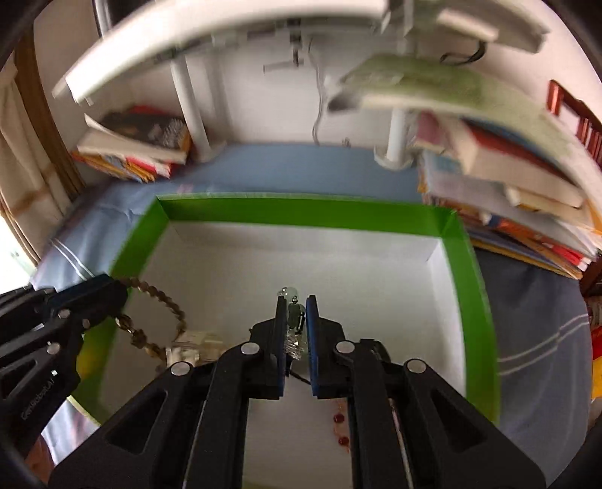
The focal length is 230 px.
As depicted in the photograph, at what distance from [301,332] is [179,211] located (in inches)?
6.41

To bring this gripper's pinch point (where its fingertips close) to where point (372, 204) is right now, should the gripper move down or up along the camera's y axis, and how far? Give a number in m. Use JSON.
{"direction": "up", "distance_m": 0.066}

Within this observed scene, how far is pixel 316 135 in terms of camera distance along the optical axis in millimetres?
399

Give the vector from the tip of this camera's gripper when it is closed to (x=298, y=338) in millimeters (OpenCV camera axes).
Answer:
(0, 14, -13)

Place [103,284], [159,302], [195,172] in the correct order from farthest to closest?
[195,172], [159,302], [103,284]

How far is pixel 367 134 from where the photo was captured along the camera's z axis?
0.373 m

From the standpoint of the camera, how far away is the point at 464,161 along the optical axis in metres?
0.132

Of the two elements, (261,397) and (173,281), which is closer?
(261,397)

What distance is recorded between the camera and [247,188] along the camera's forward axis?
0.318 m

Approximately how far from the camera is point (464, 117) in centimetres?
12.3

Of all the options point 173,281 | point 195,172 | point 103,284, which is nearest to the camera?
point 103,284

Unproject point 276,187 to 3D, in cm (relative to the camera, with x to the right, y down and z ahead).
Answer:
(-3.0, -7.9, 31.6)

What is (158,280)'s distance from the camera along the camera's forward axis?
19.8 centimetres

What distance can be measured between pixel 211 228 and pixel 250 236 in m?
0.040

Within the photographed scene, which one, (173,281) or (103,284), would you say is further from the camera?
(173,281)

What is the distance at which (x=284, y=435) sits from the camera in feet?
0.414

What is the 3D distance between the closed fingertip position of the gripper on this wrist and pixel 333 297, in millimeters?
74

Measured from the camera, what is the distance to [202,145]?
373 mm

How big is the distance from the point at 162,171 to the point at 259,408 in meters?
0.376

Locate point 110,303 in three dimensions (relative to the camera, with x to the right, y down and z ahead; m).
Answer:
(-0.108, 0.034, 0.099)

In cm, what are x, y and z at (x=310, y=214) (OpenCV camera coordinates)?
(1.0, -2.4, 18.3)

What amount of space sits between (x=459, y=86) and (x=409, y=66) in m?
0.059

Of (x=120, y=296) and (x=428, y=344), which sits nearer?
(x=120, y=296)

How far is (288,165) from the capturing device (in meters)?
0.354

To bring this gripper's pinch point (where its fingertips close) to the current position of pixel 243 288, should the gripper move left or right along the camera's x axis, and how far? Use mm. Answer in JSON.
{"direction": "left", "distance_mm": 51}

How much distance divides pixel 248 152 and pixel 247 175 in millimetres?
83

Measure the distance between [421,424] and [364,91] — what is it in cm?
16.6
